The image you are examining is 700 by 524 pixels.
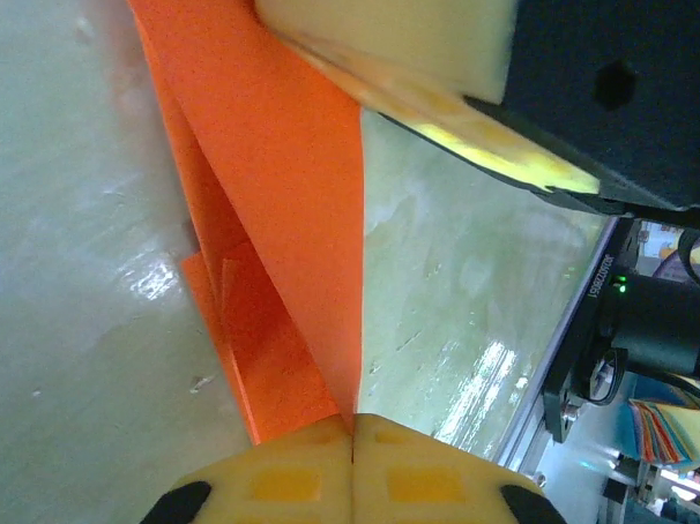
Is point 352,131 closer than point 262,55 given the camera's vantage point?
No

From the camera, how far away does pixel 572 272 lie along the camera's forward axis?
0.892ft

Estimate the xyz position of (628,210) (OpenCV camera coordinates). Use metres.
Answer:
(0.055, -0.010, 0.088)

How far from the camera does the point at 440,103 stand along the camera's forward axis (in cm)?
6.3

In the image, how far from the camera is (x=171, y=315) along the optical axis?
73 mm

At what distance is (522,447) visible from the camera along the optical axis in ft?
0.87

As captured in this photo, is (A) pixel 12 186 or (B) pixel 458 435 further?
(B) pixel 458 435

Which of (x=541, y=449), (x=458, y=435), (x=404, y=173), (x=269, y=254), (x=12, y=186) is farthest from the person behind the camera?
(x=541, y=449)

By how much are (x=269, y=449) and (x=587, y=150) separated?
64mm

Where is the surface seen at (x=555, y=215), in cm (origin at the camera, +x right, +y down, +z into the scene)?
(10.1, -2.3, 22.3)

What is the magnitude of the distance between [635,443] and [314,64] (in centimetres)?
75.1

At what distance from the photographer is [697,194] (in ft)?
0.20

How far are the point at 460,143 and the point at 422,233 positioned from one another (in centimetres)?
4.7

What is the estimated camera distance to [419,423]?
15.2cm

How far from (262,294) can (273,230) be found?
0.044 feet

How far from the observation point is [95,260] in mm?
63

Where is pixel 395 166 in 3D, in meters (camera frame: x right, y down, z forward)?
(0.011, -0.023, 0.112)

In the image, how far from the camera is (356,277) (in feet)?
0.33

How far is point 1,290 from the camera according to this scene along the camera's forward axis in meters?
0.06

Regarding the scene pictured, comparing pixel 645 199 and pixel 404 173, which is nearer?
pixel 645 199

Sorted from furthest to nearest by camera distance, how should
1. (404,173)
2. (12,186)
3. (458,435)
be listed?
(458,435), (404,173), (12,186)

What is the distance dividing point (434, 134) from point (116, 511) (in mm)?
85

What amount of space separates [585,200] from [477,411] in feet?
0.42
